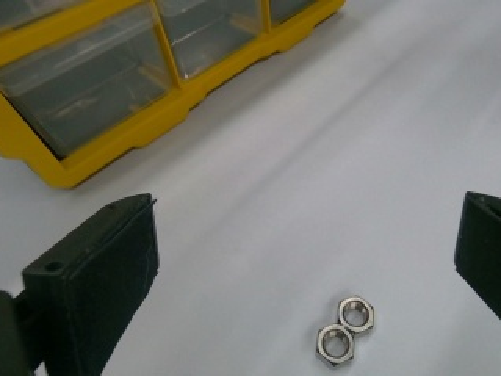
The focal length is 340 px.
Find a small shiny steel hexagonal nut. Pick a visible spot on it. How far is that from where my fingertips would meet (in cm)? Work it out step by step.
Where the fingertips would meet: at (300, 210), depth: about 11.4 cm
Small shiny steel hexagonal nut: at (354, 303), depth: about 20.7 cm
Forward = object depth - fingertip depth = 20.7 - 11.4 = 9.3 cm
Right of the fingertips: about 4.1 cm
Down from the fingertips: about 6.3 cm
Straight-line distance = sqrt(forward^2 + right^2 + down^2) = sqrt(9.3^2 + 4.1^2 + 6.3^2) = 12.0 cm
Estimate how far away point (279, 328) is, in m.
0.208
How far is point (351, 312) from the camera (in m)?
0.211
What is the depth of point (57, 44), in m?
0.218
